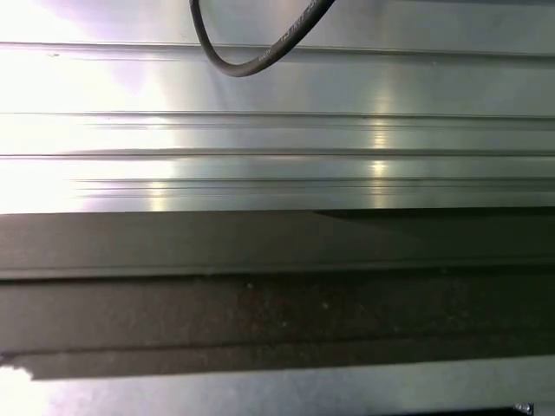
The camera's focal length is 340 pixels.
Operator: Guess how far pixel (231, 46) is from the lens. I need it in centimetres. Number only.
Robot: 20.3
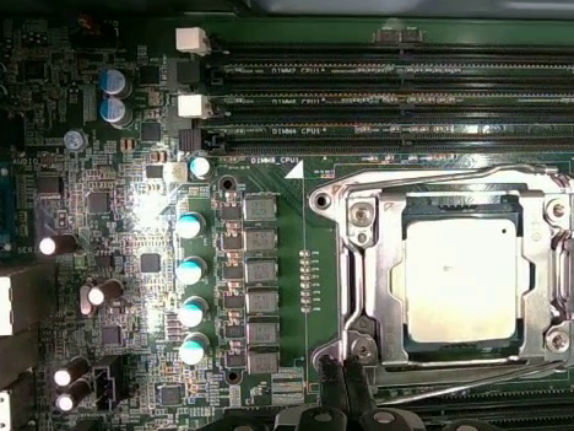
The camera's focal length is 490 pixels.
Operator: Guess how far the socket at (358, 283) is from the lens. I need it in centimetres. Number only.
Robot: 16.7
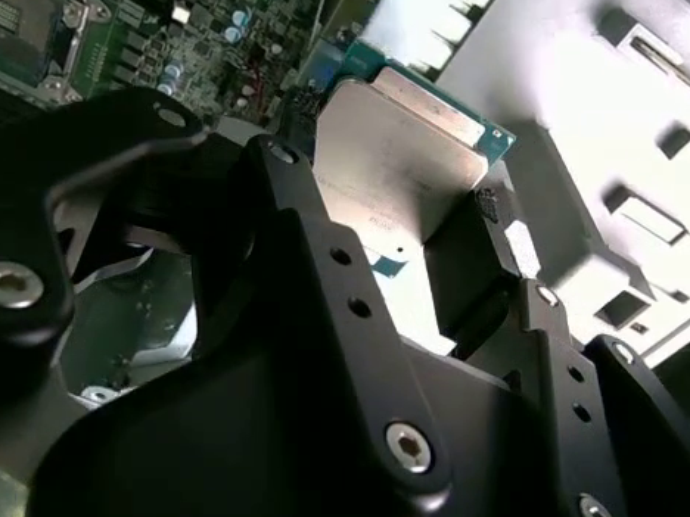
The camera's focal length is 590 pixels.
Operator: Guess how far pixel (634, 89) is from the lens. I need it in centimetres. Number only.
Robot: 34.2
